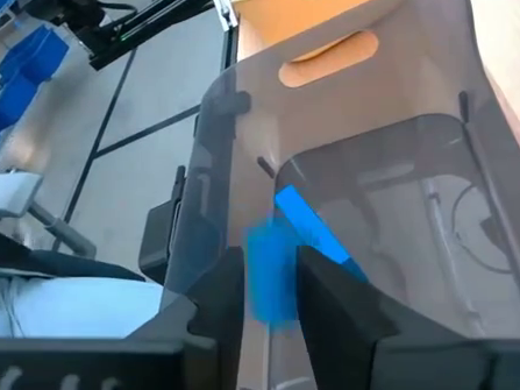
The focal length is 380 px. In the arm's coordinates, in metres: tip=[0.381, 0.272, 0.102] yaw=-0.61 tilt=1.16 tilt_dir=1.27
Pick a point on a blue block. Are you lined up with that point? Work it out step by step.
Blue block: at (266, 275)
Going straight down, the gripper lands at: (378, 352)
Error right in the picture ≈ 0.004 m
Error up in the picture ≈ -0.009 m (as if seen from straight overhead; perspective puts the point's pixel above the landing spot)
Picture right, in the arm's axes = (cos(yaw), sin(yaw)) = (cos(-0.61), sin(-0.61)) = (0.820, -0.573)
Picture up, in the arm's axes = (-sin(yaw), cos(yaw)) = (0.573, 0.820)
Move = error right × picture right + error up × picture up = 0.004 × (0.820, -0.573) + (-0.009) × (0.573, 0.820) = (-0.002, -0.010) m
Goal = tip + move = (0.381, 0.272) + (-0.002, -0.010) = (0.379, 0.262) m
Length of the move = √((-0.002)² + (-0.010)²) = 0.010 m
Lined up (within 0.02 m)? 0.010 < 0.02, so yes
